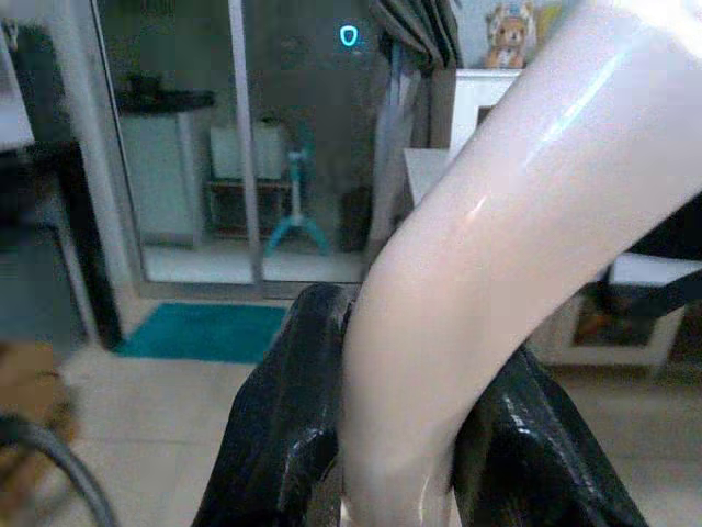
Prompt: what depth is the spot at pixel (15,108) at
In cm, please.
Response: 98 cm.

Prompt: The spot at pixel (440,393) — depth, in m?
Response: 0.06 m.

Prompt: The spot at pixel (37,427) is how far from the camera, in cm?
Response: 77 cm.

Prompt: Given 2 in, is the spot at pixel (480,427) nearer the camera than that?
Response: Nope.

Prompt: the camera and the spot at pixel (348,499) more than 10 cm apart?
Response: Nope.

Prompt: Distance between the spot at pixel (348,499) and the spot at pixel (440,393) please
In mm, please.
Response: 25 mm.

